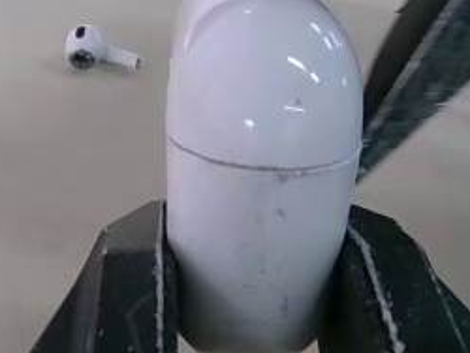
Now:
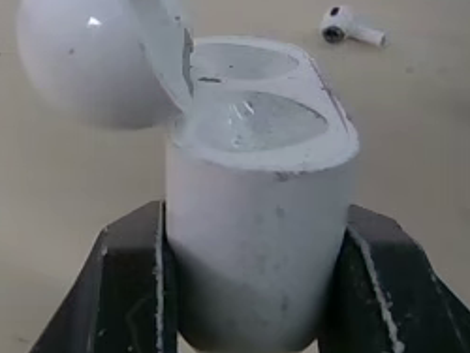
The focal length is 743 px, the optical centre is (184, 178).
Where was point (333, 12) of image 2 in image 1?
[79, 32]
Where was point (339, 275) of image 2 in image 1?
on the gripper
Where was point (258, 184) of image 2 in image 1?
moved
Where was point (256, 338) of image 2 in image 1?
on the gripper
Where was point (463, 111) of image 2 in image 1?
hidden
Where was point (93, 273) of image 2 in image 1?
on the gripper
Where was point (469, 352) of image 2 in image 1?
on the gripper
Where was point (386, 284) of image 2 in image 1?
on the gripper
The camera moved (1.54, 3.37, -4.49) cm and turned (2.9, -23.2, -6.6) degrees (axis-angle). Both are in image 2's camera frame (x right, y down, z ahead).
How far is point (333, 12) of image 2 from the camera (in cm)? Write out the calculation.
In image 1: (79, 32)
Lens distortion: small
Corrected for the turn = (79, 32) rotated by (-2.9, 23.2, 6.6) degrees = (400, 74)
Disparity in x = 400 - 333 = 67 px
Pixels from centre = 400 - 184 = 216 px
Depth = (focal length × move right - pixels from centre × move ahead) / disparity = (743 × 1.54 - 216 × (-4.49)) / 67 = (1144.22 - (-969.84)) / 67 = 2114.06 / 67 = 31.6 cm
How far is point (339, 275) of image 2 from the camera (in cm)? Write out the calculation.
In image 1: it moves with the camera, so can't triangulate
Depth ≈ 8.1 cm
